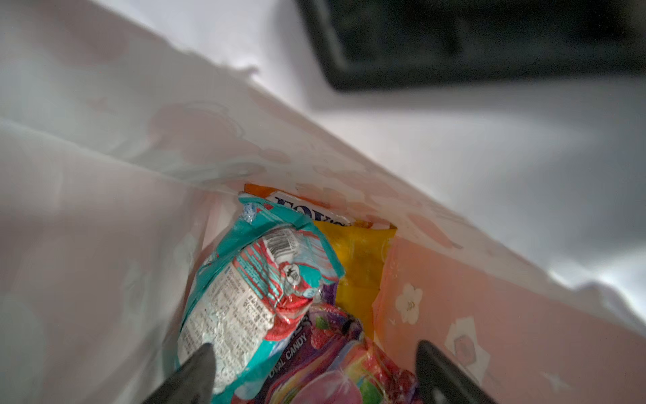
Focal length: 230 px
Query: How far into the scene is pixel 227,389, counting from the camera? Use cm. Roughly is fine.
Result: 13 cm.
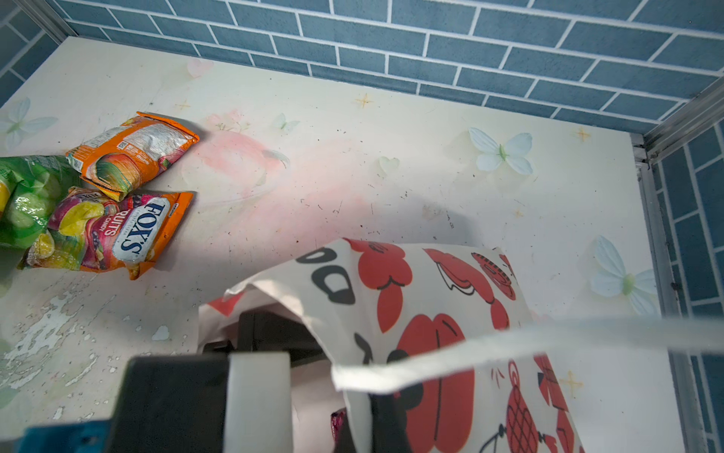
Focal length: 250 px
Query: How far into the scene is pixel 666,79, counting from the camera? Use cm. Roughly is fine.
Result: 38 cm.
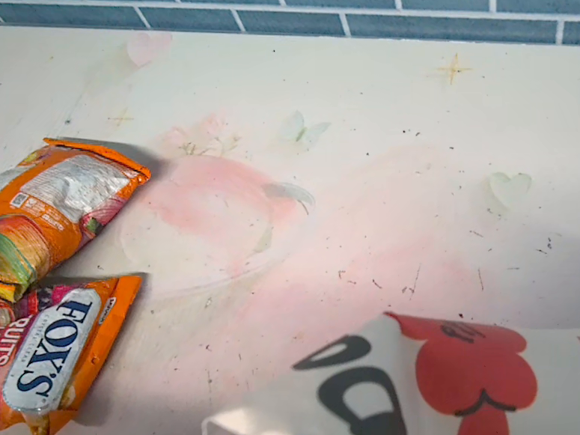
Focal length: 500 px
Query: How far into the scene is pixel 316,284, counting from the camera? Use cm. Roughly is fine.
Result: 39 cm.
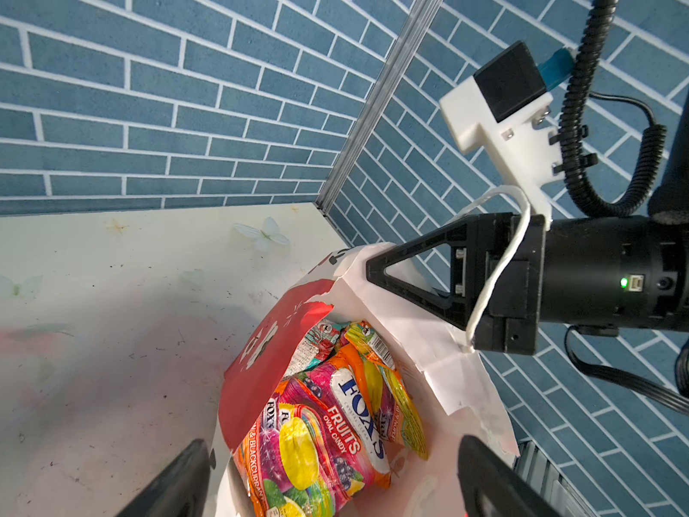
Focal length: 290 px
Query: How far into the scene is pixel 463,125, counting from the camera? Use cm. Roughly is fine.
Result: 16 cm.
